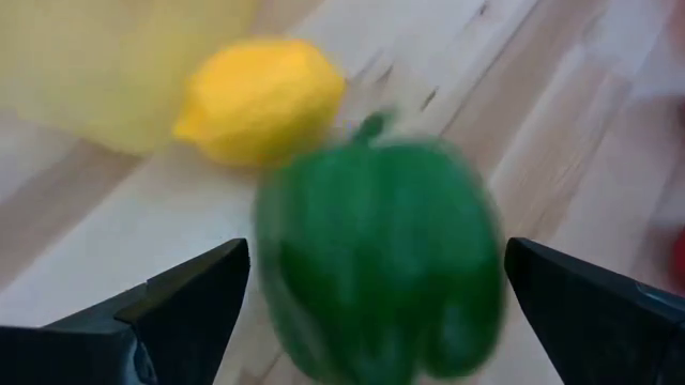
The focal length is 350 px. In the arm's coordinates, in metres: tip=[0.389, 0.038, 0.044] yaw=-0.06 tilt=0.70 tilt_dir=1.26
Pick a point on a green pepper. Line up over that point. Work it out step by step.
Green pepper: at (379, 266)
Spot straight below the gripper: (377, 256)
Offset right in the picture ≈ -0.006 m
Offset up in the picture ≈ -0.006 m
Picture right, in the arm's axes = (cos(yaw), sin(yaw)) = (cos(-0.06), sin(-0.06)) = (0.998, -0.060)
Picture up, in the arm's axes = (-sin(yaw), cos(yaw)) = (0.060, 0.998)
Move = offset right × picture right + offset up × picture up = -0.006 × (0.998, -0.060) + (-0.006) × (0.060, 0.998) = (-0.006, -0.006) m
Goal = tip + move = (0.389, 0.038) + (-0.006, -0.006) = (0.383, 0.032) m
Length of the move = √((-0.006)² + (-0.006)²) = 0.008 m
Already lined up (within 0.02 m)? 0.008 < 0.02, so yes
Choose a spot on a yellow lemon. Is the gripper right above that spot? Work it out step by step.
Yellow lemon: at (264, 89)
Spot straight below the gripper: (377, 256)
Offset right in the picture ≈ -0.039 m
Offset up in the picture ≈ 0.059 m
Picture right, in the arm's axes = (cos(yaw), sin(yaw)) = (cos(-0.06), sin(-0.06)) = (0.998, -0.060)
Picture up, in the arm's axes = (-sin(yaw), cos(yaw)) = (0.060, 0.998)
Move = offset right × picture right + offset up × picture up = -0.039 × (0.998, -0.060) + 0.059 × (0.060, 0.998) = (-0.035, 0.061) m
Goal = tip + move = (0.389, 0.038) + (-0.035, 0.061) = (0.354, 0.099) m
Length of the move = √((-0.035)² + 0.061²) = 0.070 m
Lined up (within 0.02 m)? 0.070 ≥ 0.02, so no
